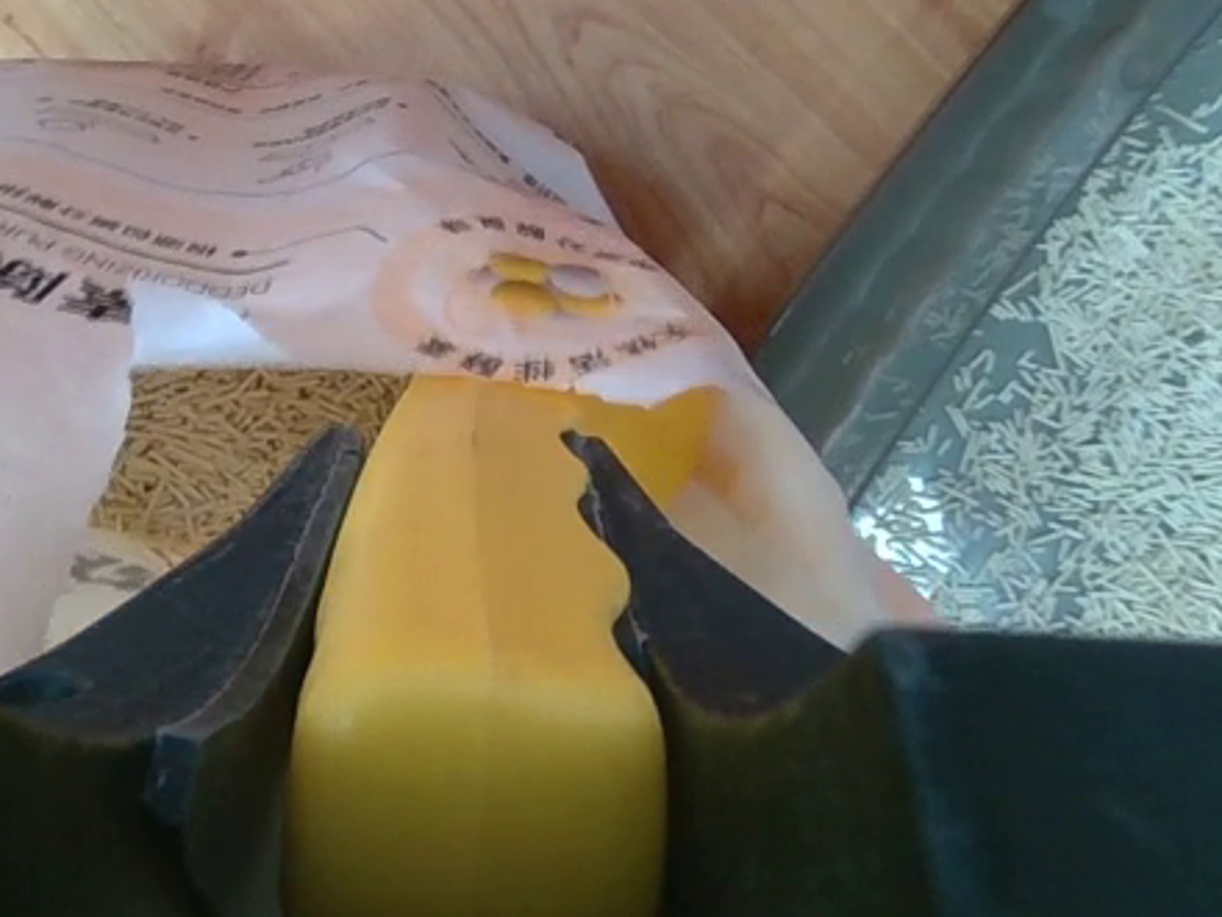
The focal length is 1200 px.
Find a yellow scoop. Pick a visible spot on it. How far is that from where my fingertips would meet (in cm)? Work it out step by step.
Where the fingertips would meet: pixel (406, 466), depth ≈ 14.9 cm
Yellow scoop: pixel (481, 746), depth ≈ 7.2 cm
Ahead = object depth − fingertip depth = 7.2 − 14.9 = -7.7 cm
Right of the fingertips ≈ 0.8 cm
Down from the fingertips ≈ 0.8 cm
Straight-line distance = √(ahead² + right² + down²) = √((-7.7)² + 0.8² + 0.8²) = 7.8 cm
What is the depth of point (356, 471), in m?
0.132
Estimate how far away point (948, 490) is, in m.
0.316
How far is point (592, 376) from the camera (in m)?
0.160
